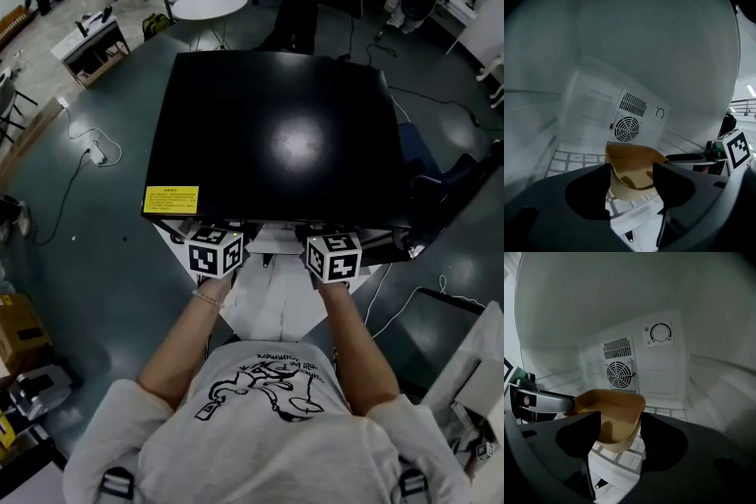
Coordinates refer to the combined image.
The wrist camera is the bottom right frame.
Query: Is the fan grille near (619, 374)'s width under 6 cm?
Options: Yes | No
Result: No
